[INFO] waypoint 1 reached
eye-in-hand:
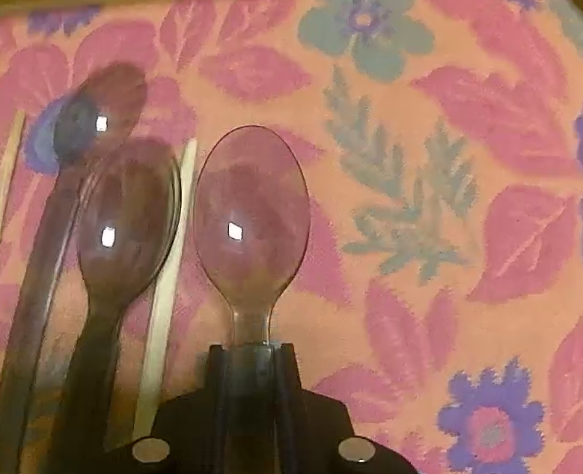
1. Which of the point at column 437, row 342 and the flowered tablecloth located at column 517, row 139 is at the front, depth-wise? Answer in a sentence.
The point at column 437, row 342 is closer.
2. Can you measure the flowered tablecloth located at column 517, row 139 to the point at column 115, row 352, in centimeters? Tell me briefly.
About 16.6 centimeters apart.
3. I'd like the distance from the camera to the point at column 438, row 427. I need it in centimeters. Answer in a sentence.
That's 12.7 centimeters.
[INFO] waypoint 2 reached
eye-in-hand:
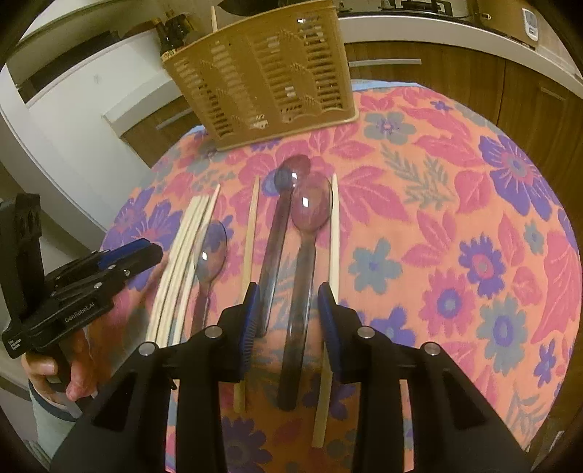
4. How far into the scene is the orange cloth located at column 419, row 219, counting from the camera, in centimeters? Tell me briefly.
Around 14.2 centimeters.
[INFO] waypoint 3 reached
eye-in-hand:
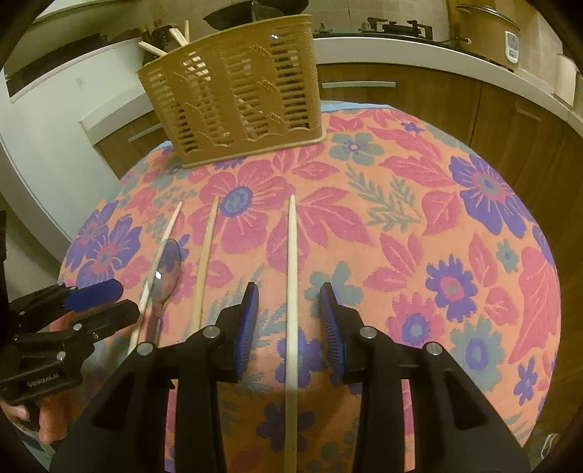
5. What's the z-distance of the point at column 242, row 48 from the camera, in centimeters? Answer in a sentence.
It's about 14.4 centimeters away.
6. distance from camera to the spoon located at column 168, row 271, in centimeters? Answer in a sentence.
It's roughly 16.0 centimeters from the lens.
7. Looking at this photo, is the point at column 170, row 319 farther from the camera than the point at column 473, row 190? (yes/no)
no
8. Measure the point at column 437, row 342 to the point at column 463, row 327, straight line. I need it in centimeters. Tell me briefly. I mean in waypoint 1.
About 1.0 centimeters, straight-line.
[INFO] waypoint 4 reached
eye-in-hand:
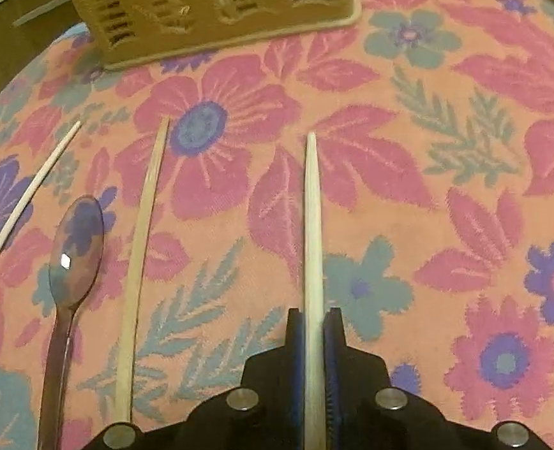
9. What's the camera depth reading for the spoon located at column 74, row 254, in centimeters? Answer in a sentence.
Its depth is about 16.9 centimeters.
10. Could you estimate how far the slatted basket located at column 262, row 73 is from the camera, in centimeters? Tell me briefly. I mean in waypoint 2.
Approximately 17.5 centimeters.
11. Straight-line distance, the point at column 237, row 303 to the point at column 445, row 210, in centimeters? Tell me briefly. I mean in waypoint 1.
Best guess: 7.7 centimeters.
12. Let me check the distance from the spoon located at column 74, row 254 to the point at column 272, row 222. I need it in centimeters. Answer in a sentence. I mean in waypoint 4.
I get 9.7 centimeters.
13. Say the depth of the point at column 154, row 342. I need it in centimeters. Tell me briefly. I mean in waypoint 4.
Roughly 13.9 centimeters from the viewpoint.
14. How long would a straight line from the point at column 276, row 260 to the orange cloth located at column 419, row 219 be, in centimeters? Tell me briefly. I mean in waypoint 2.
10.9 centimeters or so.
